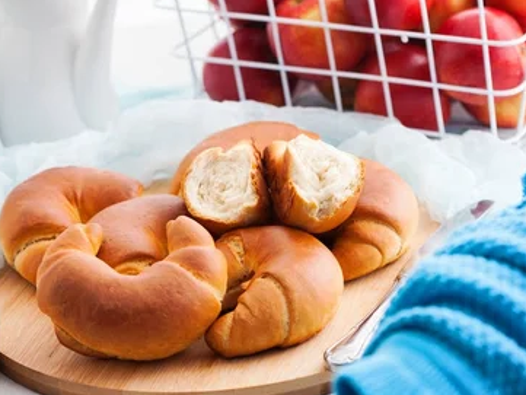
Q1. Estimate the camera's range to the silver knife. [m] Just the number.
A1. 1.20

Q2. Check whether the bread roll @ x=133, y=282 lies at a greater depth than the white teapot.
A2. nope

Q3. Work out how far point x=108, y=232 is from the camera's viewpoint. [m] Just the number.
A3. 1.24

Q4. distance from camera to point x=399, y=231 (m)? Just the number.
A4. 1.27

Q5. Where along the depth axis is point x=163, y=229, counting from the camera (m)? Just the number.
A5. 1.26

